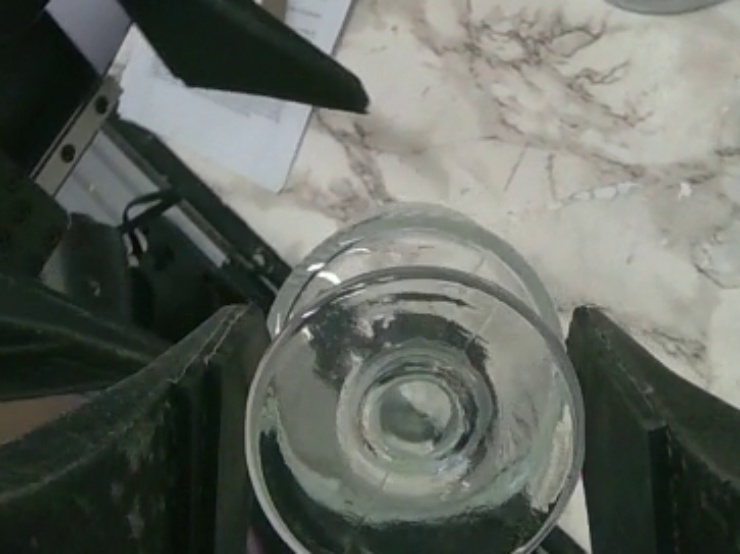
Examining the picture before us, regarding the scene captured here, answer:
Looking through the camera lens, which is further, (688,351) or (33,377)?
(688,351)

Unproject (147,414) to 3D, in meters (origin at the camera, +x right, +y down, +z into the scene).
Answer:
(-0.025, 0.016, 0.095)

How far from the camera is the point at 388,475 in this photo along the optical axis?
12.9 cm

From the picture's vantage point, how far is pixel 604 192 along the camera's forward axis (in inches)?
16.00

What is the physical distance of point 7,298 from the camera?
0.621ft

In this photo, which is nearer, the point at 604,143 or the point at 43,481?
the point at 43,481

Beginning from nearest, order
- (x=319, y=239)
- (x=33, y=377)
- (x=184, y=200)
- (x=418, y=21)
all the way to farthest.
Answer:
1. (x=33, y=377)
2. (x=418, y=21)
3. (x=319, y=239)
4. (x=184, y=200)

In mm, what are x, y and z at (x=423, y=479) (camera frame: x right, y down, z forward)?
(9, 32, 129)

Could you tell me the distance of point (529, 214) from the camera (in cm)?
43.3

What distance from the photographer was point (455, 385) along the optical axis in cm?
12.8

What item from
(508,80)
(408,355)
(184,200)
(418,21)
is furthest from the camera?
(184,200)

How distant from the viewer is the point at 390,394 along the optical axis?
12.9 cm

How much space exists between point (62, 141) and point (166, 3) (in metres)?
0.06

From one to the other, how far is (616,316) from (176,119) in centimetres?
38.4

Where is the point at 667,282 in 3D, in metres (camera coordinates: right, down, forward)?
(0.146, 0.003, 0.382)

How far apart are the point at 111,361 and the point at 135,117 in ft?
1.63

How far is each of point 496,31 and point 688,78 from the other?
12.1 centimetres

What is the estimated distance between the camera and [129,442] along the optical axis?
0.288 feet

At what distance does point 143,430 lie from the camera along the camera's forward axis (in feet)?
0.30

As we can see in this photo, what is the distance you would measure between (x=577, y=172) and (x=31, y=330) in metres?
0.30

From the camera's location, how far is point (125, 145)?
26.08 inches

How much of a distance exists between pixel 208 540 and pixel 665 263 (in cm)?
32.4
